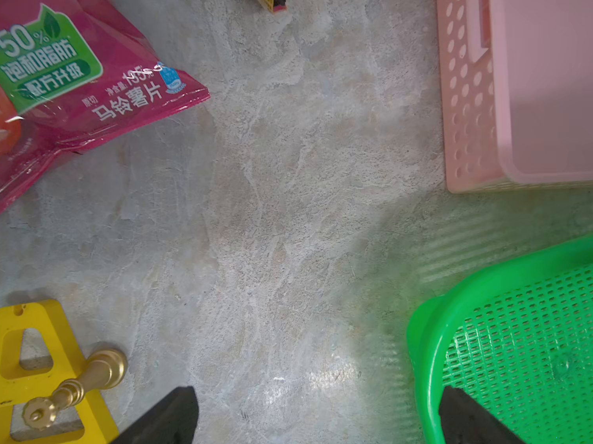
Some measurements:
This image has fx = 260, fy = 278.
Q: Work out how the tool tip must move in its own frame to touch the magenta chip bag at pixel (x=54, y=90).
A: 16.4 cm to the left, 9.4 cm up and 12.3 cm forward
